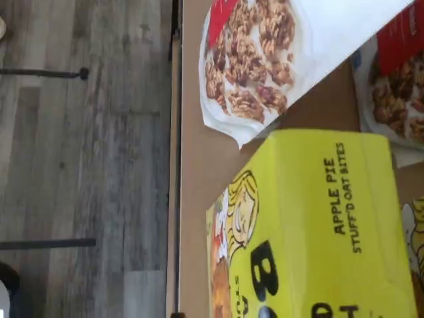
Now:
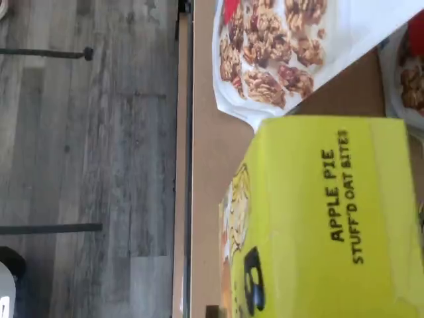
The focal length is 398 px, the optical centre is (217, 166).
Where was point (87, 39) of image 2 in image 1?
[83, 59]
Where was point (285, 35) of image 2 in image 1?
[260, 58]
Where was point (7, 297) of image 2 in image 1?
[2, 311]
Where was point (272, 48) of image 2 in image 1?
[250, 70]
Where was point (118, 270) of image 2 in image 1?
[112, 285]
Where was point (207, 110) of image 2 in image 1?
[195, 126]
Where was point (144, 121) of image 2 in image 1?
[138, 138]
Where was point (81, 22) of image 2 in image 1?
[77, 43]
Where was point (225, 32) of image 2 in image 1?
[210, 55]
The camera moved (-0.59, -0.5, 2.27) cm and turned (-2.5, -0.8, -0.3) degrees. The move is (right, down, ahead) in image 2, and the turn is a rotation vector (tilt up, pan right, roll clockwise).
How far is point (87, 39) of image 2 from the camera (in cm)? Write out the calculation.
Same point in image 1: (83, 59)
Lens distortion: small
Corrected for the turn = (83, 59) rotated by (2.5, 0.8, 0.3) degrees = (88, 40)
Disparity in x = 88 − 87 = 1 px, too small to triangulate
Estimated depth ≈ 107.9 cm
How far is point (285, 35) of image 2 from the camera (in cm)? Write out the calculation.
Same point in image 1: (260, 58)
Lens distortion: small
Corrected for the turn = (260, 58) rotated by (2.5, 0.8, 0.3) degrees = (267, 39)
Disparity in x = 267 − 285 = -18 px
Pixels from centre = 267 − 217 = 50 px
Depth = (focal length × move right − pixels from centre × move ahead) ÷ disparity = (398 × (-0.59) − 50 × 2.27) ÷ (-18) = (-234.82 − 113.5) ÷ (-18) = -348.32 ÷ (-18) = 19.4 cm
